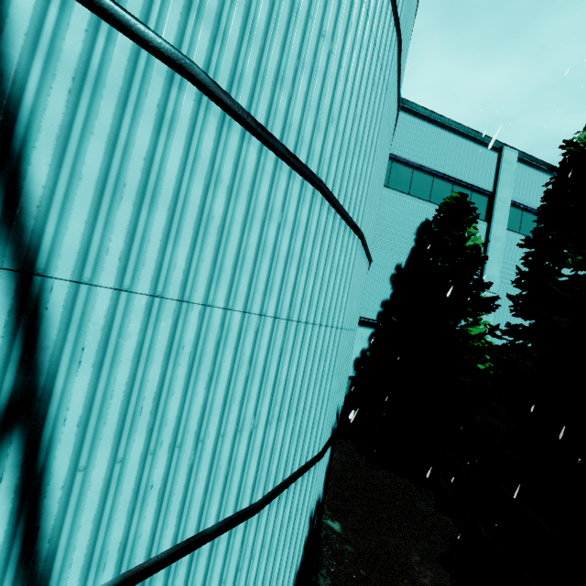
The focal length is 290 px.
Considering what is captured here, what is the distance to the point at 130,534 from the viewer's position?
179cm

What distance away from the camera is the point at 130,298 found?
164 centimetres

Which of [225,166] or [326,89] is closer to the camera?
[225,166]

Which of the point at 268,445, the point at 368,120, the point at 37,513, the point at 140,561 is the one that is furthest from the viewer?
the point at 368,120

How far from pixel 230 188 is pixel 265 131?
543mm

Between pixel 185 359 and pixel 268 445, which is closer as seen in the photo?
pixel 185 359

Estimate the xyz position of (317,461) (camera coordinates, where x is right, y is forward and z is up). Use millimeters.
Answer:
(314, 3789, -2185)

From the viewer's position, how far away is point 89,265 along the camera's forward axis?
150 cm

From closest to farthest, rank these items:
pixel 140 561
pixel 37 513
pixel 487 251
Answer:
pixel 37 513 < pixel 140 561 < pixel 487 251

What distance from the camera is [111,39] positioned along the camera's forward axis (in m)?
1.49

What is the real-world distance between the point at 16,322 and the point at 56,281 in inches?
9.3

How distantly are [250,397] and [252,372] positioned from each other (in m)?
0.22

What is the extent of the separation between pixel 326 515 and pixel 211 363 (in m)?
7.14

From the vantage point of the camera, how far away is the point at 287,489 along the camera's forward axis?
10.6 ft

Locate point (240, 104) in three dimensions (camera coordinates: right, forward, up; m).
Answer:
(-0.37, 2.06, 1.32)

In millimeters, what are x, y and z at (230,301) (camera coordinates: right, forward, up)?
(-468, 2188, -65)

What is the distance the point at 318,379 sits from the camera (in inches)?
140

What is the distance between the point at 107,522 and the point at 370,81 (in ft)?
16.0

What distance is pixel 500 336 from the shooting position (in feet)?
29.5

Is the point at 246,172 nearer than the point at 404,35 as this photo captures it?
Yes

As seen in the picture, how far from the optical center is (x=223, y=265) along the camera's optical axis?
6.91 ft

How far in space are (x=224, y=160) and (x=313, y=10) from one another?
1.76 meters

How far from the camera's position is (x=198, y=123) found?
6.02ft
